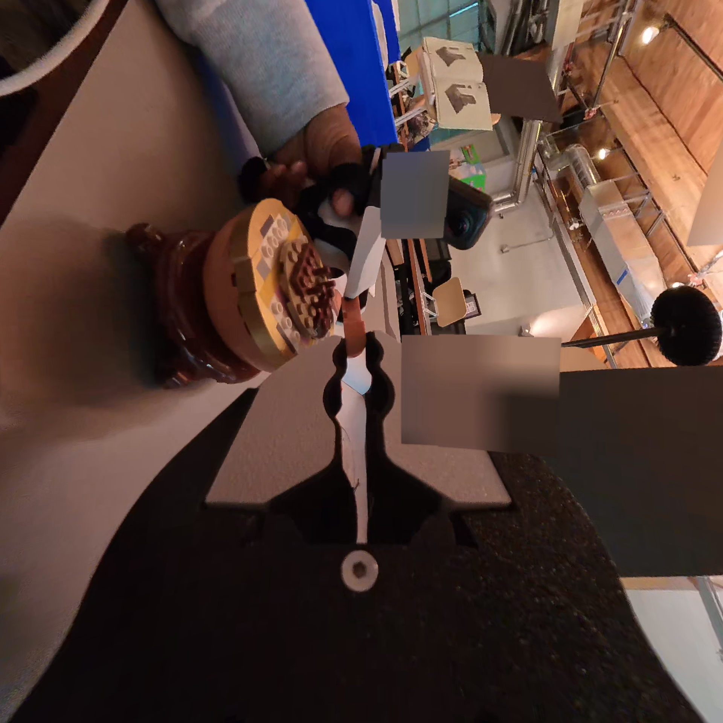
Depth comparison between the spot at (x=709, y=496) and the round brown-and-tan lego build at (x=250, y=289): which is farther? spot at (x=709, y=496)
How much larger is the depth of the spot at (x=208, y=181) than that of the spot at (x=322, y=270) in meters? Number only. 0.041
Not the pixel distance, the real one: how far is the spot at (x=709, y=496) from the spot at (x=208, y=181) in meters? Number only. 0.704
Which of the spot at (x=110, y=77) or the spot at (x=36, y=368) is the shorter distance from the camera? spot at (x=36, y=368)
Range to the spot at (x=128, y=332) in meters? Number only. 0.128
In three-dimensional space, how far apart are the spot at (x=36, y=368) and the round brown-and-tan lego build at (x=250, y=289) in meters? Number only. 0.071
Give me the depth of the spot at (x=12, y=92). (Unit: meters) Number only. 0.103
